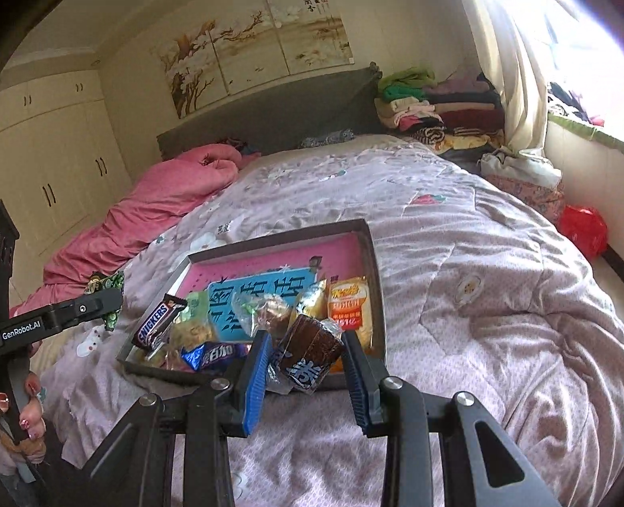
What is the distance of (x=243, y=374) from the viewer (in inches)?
3.17

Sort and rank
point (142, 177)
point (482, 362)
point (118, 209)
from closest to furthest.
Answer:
point (482, 362)
point (118, 209)
point (142, 177)

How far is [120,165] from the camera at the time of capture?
2.119 meters

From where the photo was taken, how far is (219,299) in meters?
0.309

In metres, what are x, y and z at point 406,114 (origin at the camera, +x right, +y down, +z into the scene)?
(0.626, -0.935, 1.362)

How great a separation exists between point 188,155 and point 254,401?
49.52 inches

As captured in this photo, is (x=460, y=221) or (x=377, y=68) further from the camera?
(x=377, y=68)

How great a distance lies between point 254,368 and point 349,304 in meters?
0.133

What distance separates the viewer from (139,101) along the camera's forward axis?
1.835 m

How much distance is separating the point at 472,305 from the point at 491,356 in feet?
0.200

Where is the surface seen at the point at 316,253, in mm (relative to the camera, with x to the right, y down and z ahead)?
(6, 1, 335)

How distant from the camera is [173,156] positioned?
6.738 ft

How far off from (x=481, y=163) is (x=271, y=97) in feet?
5.638

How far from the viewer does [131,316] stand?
1.058ft

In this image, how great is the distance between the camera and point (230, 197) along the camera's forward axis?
792mm

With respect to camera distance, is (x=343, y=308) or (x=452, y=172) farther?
(x=452, y=172)

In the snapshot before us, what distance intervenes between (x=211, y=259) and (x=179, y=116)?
8.046 ft

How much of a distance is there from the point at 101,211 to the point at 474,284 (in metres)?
2.939

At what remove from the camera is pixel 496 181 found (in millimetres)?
1035

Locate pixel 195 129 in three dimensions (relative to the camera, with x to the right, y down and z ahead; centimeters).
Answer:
(-111.1, -122.3, 196.4)

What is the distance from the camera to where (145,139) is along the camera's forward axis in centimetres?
205.8

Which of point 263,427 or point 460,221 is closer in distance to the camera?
point 263,427

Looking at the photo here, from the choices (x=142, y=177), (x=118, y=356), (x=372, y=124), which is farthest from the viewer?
(x=372, y=124)
